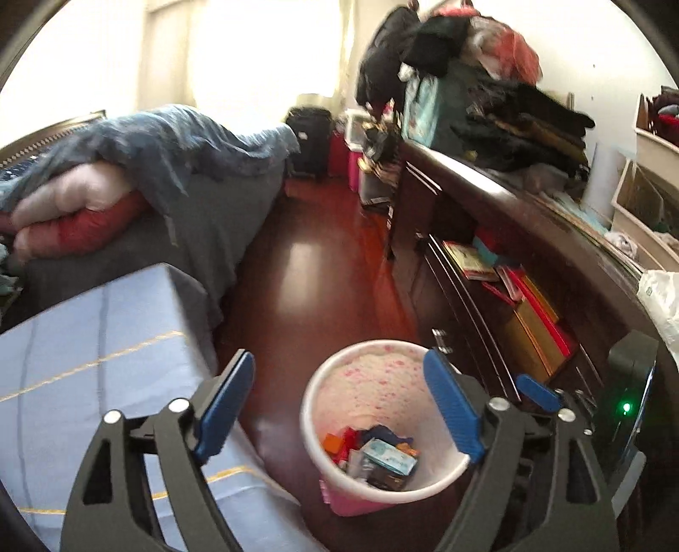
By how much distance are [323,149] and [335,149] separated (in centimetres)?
11.9

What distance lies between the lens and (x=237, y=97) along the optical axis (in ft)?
7.14

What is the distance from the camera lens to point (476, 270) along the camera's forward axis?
2.144 ft

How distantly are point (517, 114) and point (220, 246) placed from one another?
864 millimetres

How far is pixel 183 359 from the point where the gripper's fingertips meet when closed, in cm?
17.4

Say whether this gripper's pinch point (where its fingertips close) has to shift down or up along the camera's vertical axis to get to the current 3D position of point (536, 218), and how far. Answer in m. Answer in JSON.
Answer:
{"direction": "up", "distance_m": 0.140}

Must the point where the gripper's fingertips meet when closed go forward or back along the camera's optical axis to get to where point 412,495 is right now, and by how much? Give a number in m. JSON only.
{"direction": "forward", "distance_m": 0.059}

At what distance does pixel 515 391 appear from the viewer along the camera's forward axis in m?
0.36

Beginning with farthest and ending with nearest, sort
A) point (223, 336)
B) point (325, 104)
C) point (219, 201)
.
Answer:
point (325, 104) > point (223, 336) > point (219, 201)

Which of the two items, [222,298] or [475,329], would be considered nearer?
[475,329]

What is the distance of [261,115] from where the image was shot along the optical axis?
7.686 ft

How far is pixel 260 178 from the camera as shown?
1130mm

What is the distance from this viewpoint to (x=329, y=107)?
2337mm

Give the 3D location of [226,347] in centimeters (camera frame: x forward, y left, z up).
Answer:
(83.2, 39.7, -23.0)

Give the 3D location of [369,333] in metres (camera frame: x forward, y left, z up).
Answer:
(0.966, -0.109, -0.195)

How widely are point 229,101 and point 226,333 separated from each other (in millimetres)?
2679

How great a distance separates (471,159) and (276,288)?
919 mm

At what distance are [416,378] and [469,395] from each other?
0.33m

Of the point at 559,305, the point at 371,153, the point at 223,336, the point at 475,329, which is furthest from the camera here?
the point at 371,153

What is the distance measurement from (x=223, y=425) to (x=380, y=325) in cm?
96.5

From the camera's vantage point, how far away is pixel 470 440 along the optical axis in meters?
0.06

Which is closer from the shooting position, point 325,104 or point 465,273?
point 465,273

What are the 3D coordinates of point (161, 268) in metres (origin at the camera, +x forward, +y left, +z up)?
(0.324, 0.268, 0.021)

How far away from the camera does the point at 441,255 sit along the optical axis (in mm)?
731

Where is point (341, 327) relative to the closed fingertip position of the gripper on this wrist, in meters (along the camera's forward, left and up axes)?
(0.855, -0.004, -0.137)

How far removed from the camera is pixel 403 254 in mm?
1123
